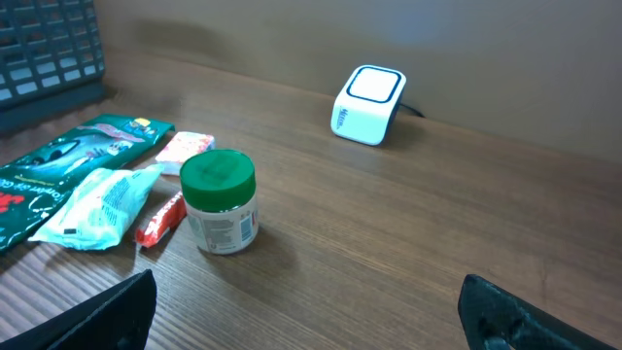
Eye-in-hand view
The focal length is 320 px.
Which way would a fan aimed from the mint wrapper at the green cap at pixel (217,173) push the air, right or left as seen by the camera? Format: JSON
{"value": "right"}

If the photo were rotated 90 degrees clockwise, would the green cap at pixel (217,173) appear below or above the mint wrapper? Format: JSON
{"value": "below"}

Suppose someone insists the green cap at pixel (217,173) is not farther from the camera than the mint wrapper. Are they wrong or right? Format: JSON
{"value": "right"}

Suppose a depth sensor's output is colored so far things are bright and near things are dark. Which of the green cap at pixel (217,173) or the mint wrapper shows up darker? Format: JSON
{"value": "the green cap"}

